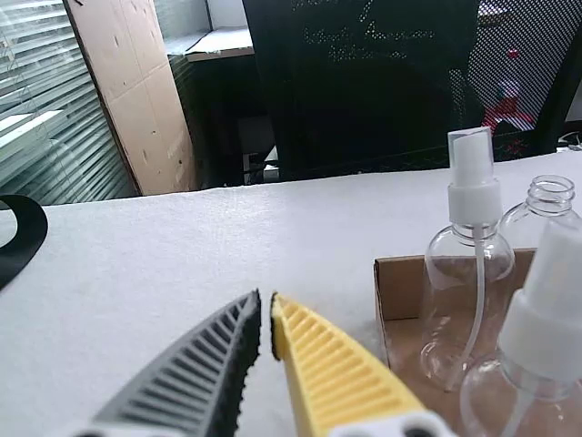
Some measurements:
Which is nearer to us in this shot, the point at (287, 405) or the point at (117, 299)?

the point at (287, 405)

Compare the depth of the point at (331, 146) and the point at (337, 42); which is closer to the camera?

the point at (337, 42)

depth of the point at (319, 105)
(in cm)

61.5 cm

